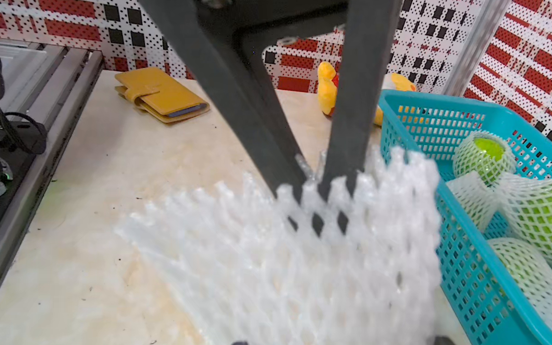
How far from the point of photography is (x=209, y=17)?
0.271 feet

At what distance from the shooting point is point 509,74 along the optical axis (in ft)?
1.912

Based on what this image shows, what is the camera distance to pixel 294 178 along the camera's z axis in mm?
89

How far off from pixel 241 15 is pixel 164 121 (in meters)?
0.397

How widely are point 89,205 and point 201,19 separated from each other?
318 millimetres

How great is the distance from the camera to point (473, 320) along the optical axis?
0.836 feet

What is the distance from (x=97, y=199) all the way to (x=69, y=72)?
0.814ft

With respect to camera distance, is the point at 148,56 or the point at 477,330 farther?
the point at 148,56

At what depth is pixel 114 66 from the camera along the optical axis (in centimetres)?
59.5

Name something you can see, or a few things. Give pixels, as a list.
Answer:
- hanging foam net (321, 273)

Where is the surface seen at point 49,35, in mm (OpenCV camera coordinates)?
(-337, -194, 559)

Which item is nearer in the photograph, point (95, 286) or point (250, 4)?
point (250, 4)

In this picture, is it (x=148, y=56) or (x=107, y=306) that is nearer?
(x=107, y=306)

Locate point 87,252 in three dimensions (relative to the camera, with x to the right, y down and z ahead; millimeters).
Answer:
(-162, 67, 308)

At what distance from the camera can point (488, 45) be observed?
0.629m

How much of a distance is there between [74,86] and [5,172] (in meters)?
0.186

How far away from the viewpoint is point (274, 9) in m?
0.083

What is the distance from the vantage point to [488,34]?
619mm
